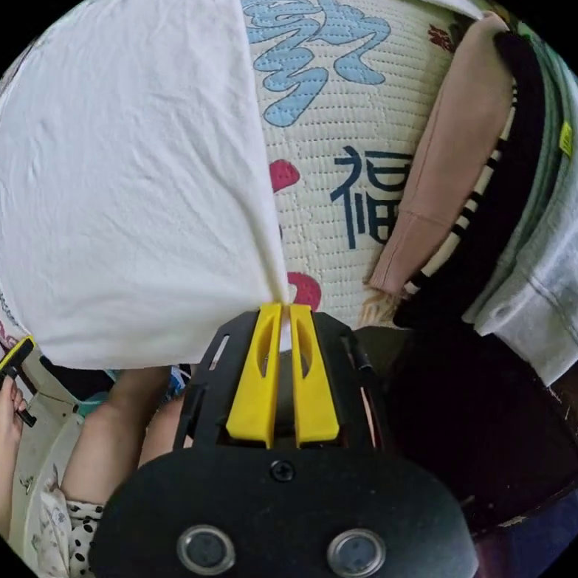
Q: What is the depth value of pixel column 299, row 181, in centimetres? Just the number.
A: 17.4
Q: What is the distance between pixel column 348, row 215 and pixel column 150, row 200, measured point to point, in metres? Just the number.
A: 0.184
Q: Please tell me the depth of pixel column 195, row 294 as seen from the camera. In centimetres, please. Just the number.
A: 19.9
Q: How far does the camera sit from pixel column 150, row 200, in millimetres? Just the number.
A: 159
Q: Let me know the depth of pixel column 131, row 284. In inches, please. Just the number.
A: 7.5
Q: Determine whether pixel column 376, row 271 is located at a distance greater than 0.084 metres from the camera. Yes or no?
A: Yes
